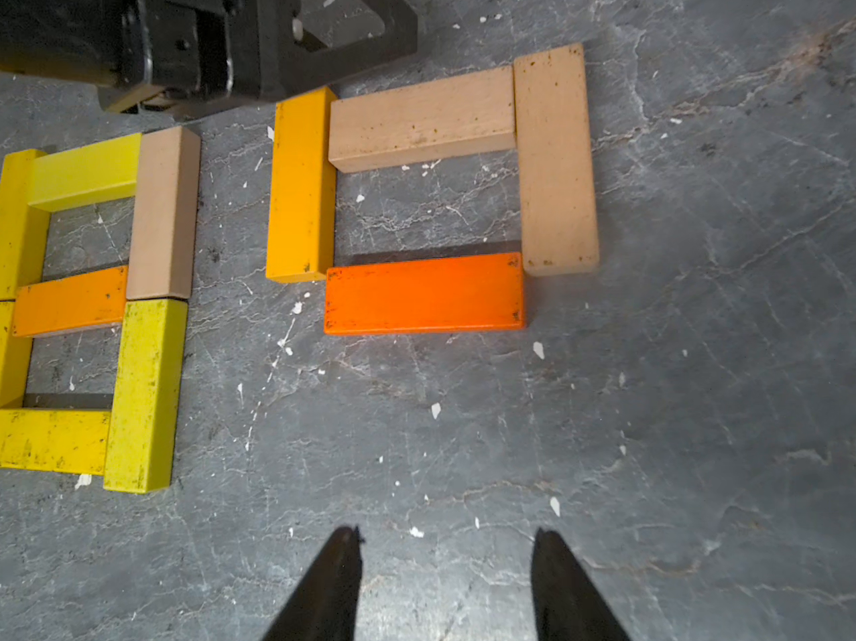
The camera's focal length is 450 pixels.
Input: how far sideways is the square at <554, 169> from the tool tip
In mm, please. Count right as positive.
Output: 41
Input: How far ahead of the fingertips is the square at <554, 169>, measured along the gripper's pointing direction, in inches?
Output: 4.9
